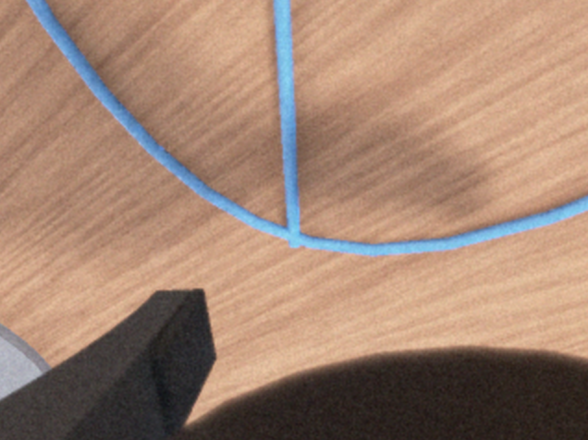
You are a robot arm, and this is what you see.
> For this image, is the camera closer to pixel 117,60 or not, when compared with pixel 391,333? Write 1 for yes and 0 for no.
1
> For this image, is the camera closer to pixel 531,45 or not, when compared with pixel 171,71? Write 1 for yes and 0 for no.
1
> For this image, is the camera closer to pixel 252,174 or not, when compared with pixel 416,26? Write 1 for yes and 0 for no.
0
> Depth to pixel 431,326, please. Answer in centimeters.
17.7 centimeters
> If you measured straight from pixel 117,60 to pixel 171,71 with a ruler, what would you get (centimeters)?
1.3 centimeters
